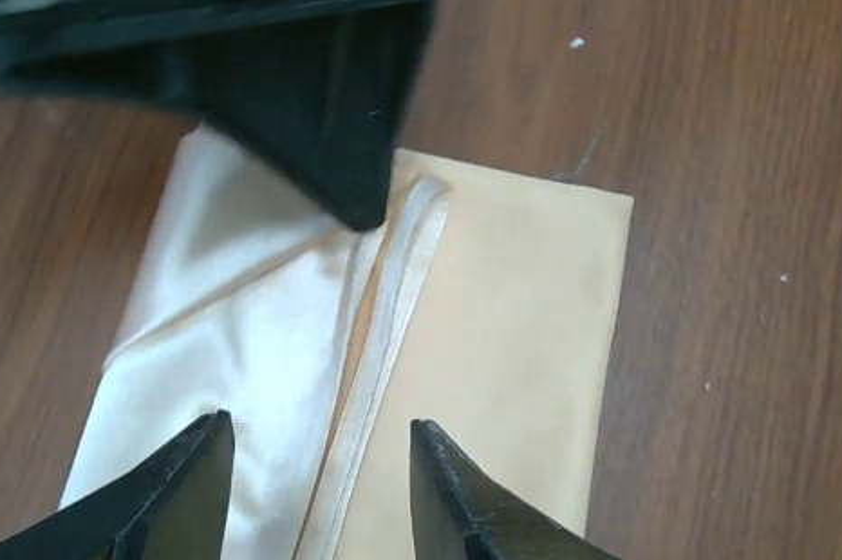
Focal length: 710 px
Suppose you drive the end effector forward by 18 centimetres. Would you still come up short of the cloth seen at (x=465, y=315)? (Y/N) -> N
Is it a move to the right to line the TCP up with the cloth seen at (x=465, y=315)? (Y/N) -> Y
